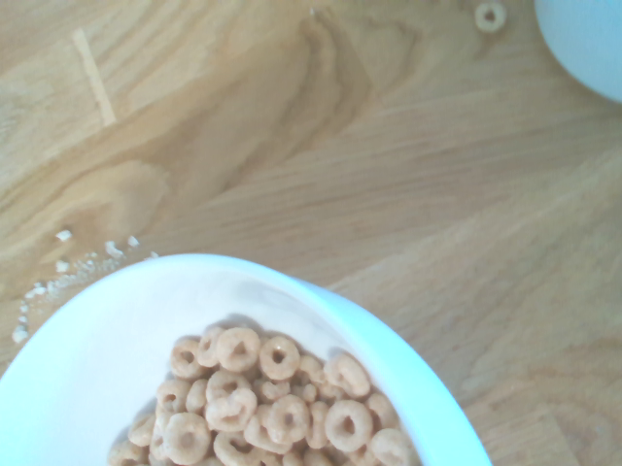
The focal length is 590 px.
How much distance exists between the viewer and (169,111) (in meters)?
0.23

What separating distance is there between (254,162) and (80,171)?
0.07 metres

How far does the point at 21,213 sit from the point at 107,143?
0.140 ft

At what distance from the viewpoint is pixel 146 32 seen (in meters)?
0.23

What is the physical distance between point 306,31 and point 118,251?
0.352ft

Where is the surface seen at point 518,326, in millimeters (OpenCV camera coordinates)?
(66, 32, 192)

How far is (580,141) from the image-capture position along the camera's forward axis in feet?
0.63

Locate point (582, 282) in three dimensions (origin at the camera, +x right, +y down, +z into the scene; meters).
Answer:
(0.086, 0.017, 0.190)

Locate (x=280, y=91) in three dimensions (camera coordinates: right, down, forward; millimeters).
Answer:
(-12, -51, 217)

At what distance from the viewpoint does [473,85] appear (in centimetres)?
20.1

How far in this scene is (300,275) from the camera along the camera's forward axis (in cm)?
20.5

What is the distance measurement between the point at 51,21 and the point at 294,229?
0.458ft

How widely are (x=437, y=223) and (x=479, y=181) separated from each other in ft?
0.06

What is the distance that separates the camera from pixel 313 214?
206mm

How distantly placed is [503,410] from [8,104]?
0.724ft

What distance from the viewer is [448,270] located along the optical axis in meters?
0.20

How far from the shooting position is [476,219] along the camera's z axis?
195 millimetres

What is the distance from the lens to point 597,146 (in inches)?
7.51
